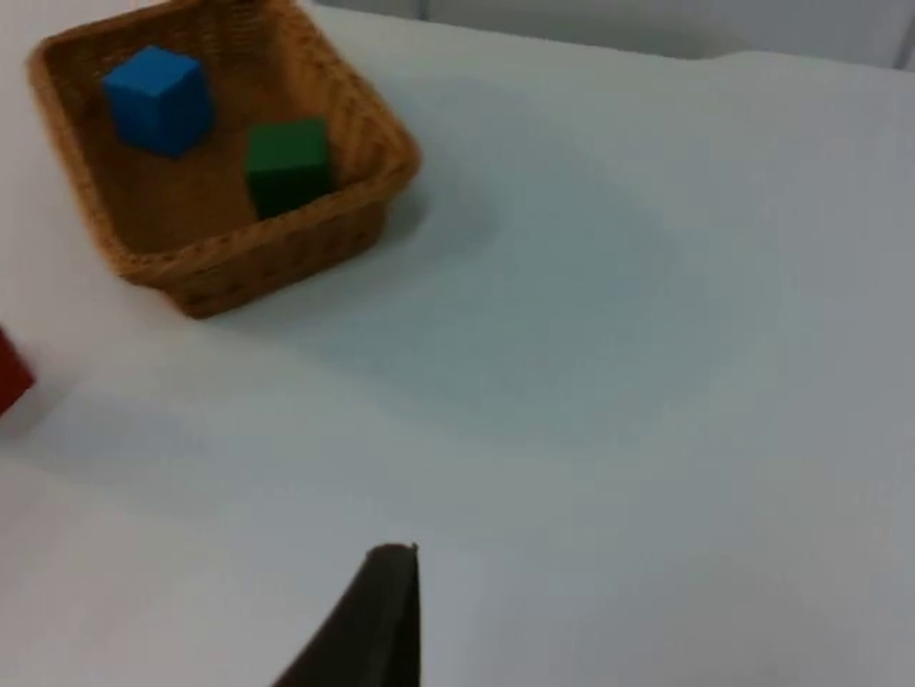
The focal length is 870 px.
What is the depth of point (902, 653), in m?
0.389
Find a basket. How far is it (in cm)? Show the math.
Pixel: (272, 258)
Edge pixels: (78, 200), (364, 79)
Size in the image = √((364 - 78)² + (200 - 79)²) = 311 px
Physical size ≈ 19.7 cm
Distance from the camera = focal length · physical size / size in the image = 870 · 19.7 / 311 = 55.1 cm
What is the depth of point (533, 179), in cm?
61.3
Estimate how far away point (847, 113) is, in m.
0.644
